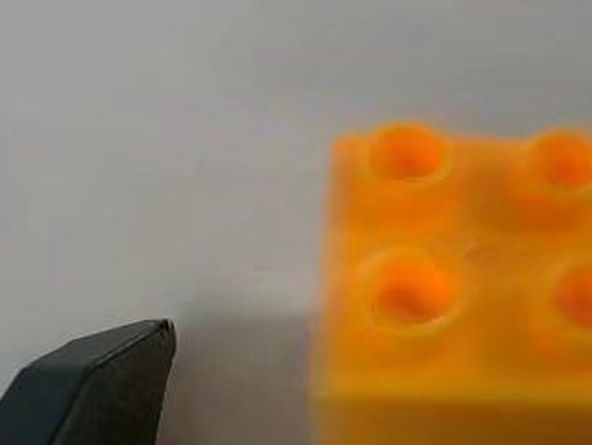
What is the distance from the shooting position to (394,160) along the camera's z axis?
0.283ft

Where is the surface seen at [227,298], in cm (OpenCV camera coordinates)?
(-1.0, 1.1, 10.8)

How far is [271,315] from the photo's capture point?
0.105 m

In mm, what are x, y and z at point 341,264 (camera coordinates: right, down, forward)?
(5, 4, 79)

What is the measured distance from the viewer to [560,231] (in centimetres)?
7.8

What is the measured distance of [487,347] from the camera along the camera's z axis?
0.069m

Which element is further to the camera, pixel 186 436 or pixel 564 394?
pixel 186 436

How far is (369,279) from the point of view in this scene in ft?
0.247

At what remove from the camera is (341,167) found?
88mm

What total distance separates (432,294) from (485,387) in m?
0.012

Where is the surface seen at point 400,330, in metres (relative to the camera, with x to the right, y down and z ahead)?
(0.010, 0.010, 0.070)

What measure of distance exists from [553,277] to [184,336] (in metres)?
0.054

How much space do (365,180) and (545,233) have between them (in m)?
0.020

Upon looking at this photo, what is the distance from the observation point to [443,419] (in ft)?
0.231

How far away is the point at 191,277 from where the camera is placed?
111mm

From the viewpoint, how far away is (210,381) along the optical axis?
0.101 meters

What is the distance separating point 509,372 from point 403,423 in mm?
12

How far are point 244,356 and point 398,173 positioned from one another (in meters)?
0.035
